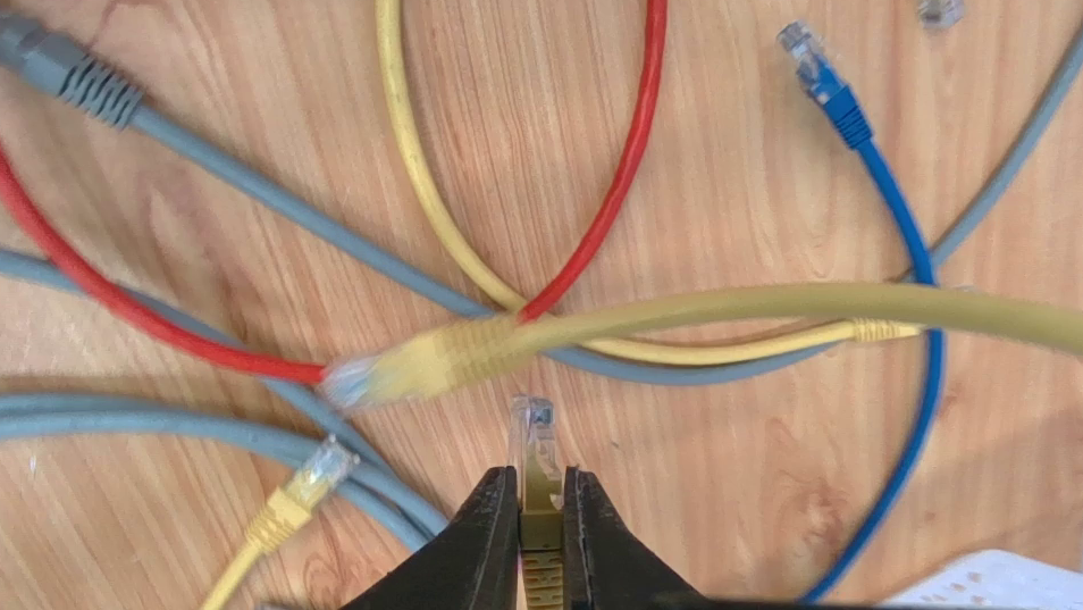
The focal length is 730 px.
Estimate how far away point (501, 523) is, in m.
0.109
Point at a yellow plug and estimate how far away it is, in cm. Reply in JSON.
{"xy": [296, 499], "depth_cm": 23.3}
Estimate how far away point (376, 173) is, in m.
0.206
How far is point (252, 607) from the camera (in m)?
0.248
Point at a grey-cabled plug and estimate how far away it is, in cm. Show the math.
Location: (28, 50)
Edge pixels: (33, 85), (61, 34)
Size in pixels = √((61 - 33)² + (85 - 34)²) = 58 px
Real size ≈ 1.4 cm
Depth = focal length × real size / size in pixels = 730 × 1.4 / 58 = 17.6 cm
